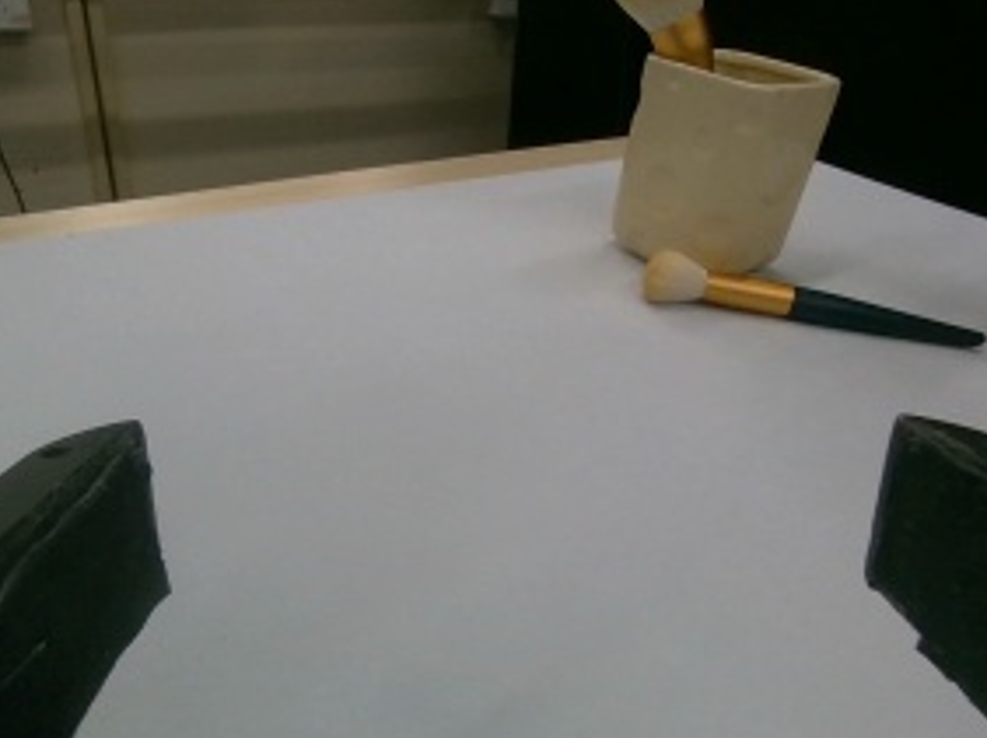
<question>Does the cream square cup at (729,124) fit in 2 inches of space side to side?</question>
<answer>no</answer>
